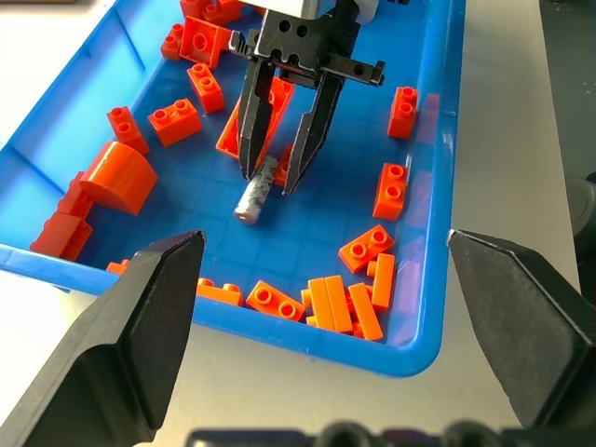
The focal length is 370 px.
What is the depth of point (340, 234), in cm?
22.1
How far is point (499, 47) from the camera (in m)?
0.299
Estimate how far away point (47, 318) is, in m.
0.198
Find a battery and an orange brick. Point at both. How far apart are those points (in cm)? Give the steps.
Battery: at (249, 207), depth ≈ 21.8 cm
Orange brick: at (375, 241), depth ≈ 20.4 cm
Offset across the image ≈ 7.5 cm
Depth offset = 21.8 - 20.4 = 1.4 cm
Straight-line distance = √(offset across the image² + depth offset²) = √(7.5² + 1.4²) = 7.6 cm
